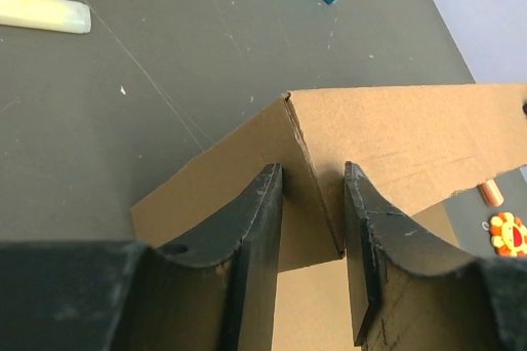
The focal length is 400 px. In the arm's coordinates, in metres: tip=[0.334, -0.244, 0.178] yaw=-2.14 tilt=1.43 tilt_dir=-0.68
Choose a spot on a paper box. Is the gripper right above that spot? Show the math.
Paper box: pixel (428, 143)
Where the gripper would land: (311, 174)
Gap right in the image ≈ 0.065 m
Gap up in the image ≈ 0.031 m
Image right, in the arm's axes = (cos(yaw), sin(yaw)) = (cos(-2.14), sin(-2.14)) = (-0.539, -0.842)
Image up, in the arm's axes = (-sin(yaw), cos(yaw)) = (0.842, -0.539)
Move = gap right × image right + gap up × image up = 0.065 × (-0.539, -0.842) + 0.031 × (0.842, -0.539) = (-0.009, -0.071) m
Target = tip + move = (0.334, -0.244) + (-0.009, -0.071) = (0.325, -0.315) m
Distance to move = √((-0.009)² + (-0.071)²) = 0.072 m
Lined up (within 0.02 m)? 0.072 ≥ 0.02, so no
